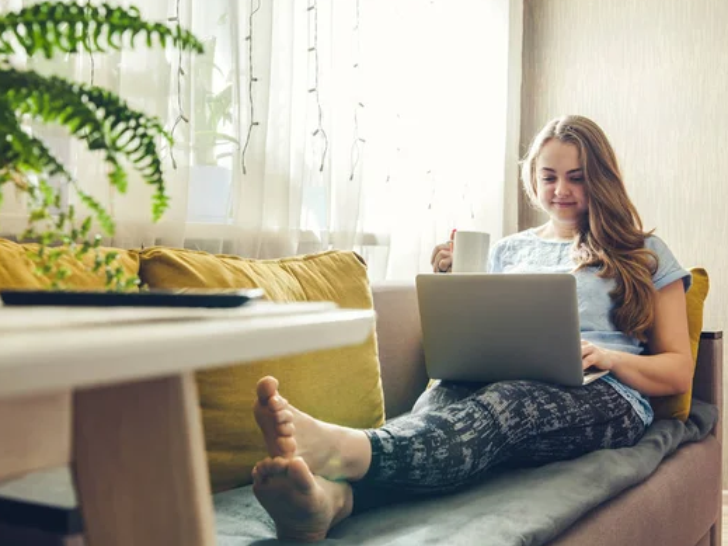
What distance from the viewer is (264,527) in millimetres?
1114

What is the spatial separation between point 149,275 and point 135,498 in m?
0.74

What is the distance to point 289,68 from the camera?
1.98 m

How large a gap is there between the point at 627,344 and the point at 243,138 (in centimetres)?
94

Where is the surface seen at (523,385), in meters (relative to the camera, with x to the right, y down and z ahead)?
(0.28, 0.20, 1.50)

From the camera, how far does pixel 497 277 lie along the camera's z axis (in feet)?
4.87

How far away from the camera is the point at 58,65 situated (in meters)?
1.44

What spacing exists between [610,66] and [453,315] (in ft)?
6.02

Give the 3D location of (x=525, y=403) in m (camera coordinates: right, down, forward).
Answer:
(0.27, 0.22, 1.45)

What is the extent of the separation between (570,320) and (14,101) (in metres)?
1.06

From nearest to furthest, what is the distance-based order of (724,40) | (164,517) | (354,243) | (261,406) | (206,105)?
(164,517) < (261,406) < (206,105) < (354,243) < (724,40)

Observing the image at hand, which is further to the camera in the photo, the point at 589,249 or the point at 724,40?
the point at 724,40

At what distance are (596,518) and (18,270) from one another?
0.90m

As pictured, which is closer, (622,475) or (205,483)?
(205,483)

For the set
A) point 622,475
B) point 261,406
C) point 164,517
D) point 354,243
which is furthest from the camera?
point 354,243

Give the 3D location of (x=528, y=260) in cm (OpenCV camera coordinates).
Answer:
(40, -3, 208)

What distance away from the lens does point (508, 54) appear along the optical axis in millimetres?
3093

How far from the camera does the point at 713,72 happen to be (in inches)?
111

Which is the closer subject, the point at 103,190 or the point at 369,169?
the point at 103,190

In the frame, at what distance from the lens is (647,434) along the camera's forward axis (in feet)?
5.69

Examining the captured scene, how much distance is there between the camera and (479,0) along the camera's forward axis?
2.99 metres

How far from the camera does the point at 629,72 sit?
299 centimetres

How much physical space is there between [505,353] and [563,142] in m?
0.69
